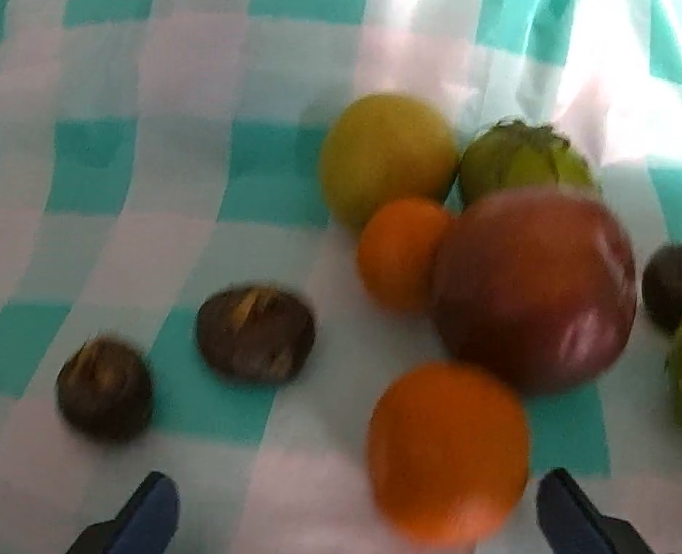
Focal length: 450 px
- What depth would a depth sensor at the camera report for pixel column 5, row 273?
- Approx. 18.0 cm
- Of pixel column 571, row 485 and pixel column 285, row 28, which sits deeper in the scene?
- Pixel column 285, row 28
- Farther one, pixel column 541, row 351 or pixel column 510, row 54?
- Pixel column 510, row 54
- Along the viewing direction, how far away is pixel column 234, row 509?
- Approx. 10.1 cm
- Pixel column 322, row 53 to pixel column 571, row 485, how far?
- Approx. 19.3 cm
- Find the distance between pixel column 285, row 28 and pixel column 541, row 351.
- Approx. 17.6 cm
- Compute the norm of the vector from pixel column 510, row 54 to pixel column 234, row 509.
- Approx. 21.3 cm
